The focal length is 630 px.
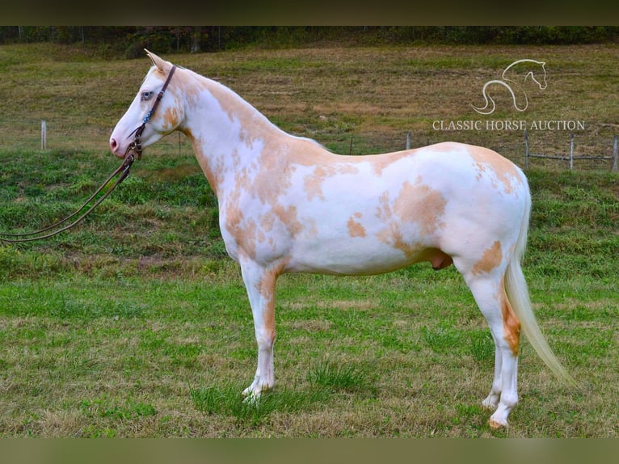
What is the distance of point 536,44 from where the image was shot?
67.5ft

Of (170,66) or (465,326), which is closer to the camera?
(170,66)

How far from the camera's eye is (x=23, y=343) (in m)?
6.20

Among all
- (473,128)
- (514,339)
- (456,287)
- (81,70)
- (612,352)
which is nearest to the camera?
(514,339)

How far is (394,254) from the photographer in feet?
14.1

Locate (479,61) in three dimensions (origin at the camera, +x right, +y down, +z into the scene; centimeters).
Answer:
(520, -520, 1938)

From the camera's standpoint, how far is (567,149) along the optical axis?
55.1 ft

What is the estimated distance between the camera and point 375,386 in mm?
5070

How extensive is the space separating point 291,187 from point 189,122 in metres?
0.95

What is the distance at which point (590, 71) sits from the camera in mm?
19875

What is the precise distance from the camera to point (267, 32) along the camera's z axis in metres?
22.0

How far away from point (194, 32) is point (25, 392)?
1584 centimetres

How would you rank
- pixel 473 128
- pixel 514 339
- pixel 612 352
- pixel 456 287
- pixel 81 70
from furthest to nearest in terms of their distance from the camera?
pixel 81 70, pixel 473 128, pixel 456 287, pixel 612 352, pixel 514 339

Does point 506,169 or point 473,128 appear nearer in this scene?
point 506,169

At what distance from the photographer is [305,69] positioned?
2183 centimetres

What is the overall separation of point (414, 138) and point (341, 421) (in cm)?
1368

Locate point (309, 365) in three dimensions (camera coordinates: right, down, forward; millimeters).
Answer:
(4, 1192, 5645)

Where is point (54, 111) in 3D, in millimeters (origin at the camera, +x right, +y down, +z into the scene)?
(-7939, -3737, 19719)

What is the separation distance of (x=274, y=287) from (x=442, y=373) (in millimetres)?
1790

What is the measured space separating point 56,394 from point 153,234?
21.5 feet

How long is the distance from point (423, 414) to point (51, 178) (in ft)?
37.1

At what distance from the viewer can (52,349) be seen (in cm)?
598

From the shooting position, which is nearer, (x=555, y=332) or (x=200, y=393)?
(x=200, y=393)
